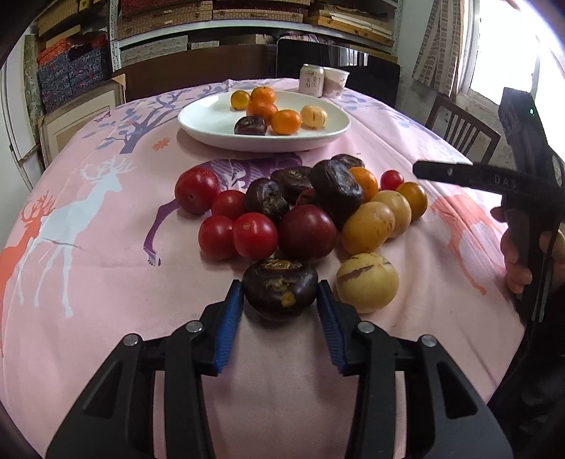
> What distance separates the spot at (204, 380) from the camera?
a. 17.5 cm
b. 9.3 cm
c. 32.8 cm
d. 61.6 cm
b.
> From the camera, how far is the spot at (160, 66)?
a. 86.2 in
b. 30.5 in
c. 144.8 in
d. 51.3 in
b.
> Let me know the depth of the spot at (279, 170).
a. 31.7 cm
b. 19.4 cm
b.
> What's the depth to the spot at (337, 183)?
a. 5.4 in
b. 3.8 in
a.
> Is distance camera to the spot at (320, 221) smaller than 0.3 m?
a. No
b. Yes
b.
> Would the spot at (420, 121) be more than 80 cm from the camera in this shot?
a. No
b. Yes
b.
